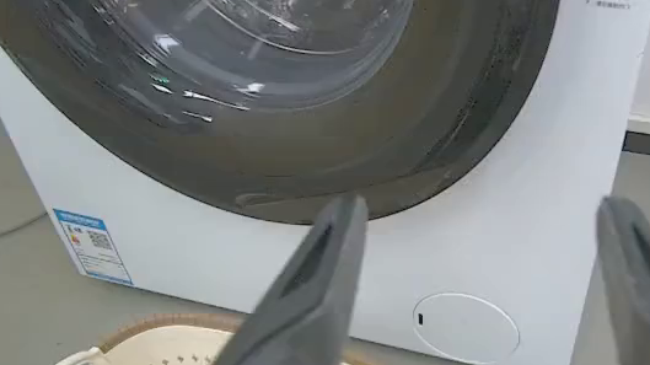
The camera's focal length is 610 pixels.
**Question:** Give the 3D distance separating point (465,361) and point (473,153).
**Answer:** 0.318 metres

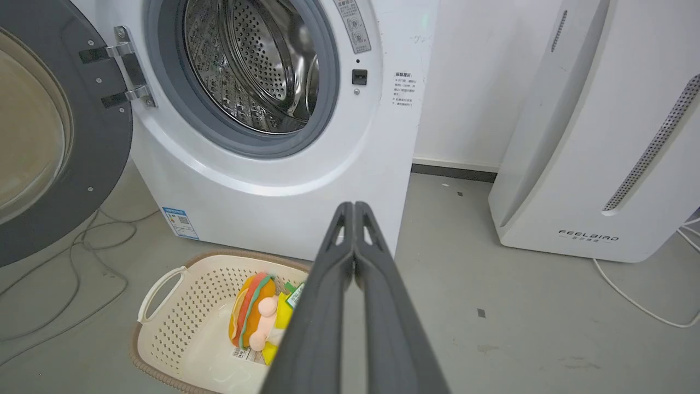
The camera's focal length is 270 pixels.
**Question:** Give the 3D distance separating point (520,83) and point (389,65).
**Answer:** 0.640 metres

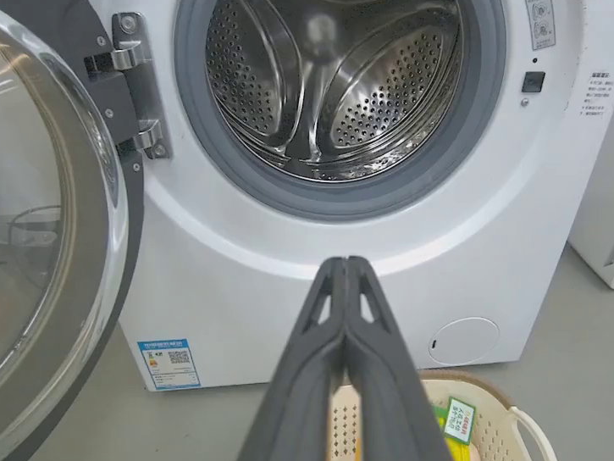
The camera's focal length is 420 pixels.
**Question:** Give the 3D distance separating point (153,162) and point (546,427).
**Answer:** 0.665 metres

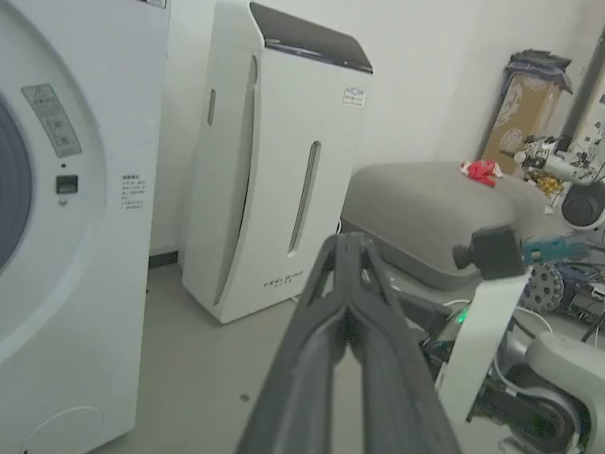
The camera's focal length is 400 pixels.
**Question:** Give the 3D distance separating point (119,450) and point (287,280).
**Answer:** 0.547 metres

